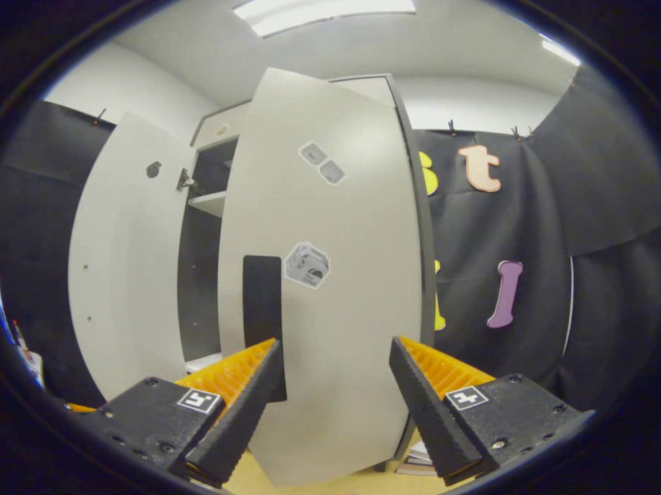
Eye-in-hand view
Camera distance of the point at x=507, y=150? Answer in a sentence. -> The point at x=507, y=150 has a depth from the camera of 725 mm.
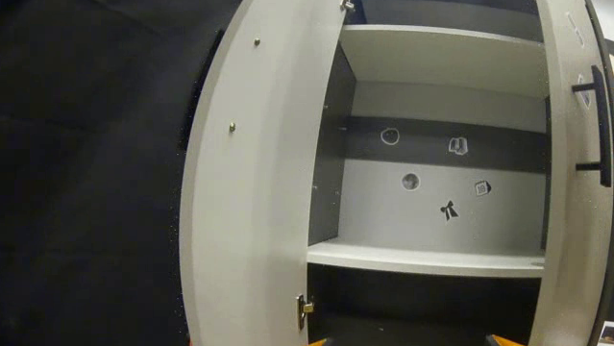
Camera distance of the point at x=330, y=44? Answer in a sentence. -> The point at x=330, y=44 has a depth from the camera of 452 mm.
